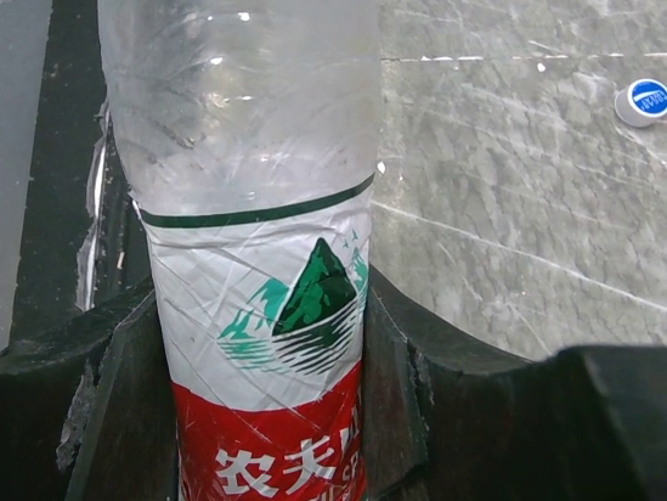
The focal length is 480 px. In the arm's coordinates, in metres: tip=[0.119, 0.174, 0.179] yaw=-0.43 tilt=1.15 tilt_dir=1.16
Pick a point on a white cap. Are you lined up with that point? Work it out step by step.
White cap: pixel (640, 105)
Going straight down, the gripper lands at: (269, 266)
Gap right in the picture: about 0.238 m
Gap up in the picture: about 0.132 m
Picture right, in the arm's axes = (cos(yaw), sin(yaw)) = (cos(-0.43), sin(-0.43)) = (0.909, -0.417)
Picture up, in the arm's axes = (-sin(yaw), cos(yaw)) = (0.417, 0.909)
Move = gap right * picture right + gap up * picture up = 0.238 * (0.909, -0.417) + 0.132 * (0.417, 0.909) = (0.271, 0.021) m
Target = tip + move = (0.119, 0.174) + (0.271, 0.021) = (0.390, 0.195) m
Distance to move = sqrt(0.271^2 + 0.021^2) = 0.272 m
Lined up (within 0.02 m)? 0.272 >= 0.02, so no
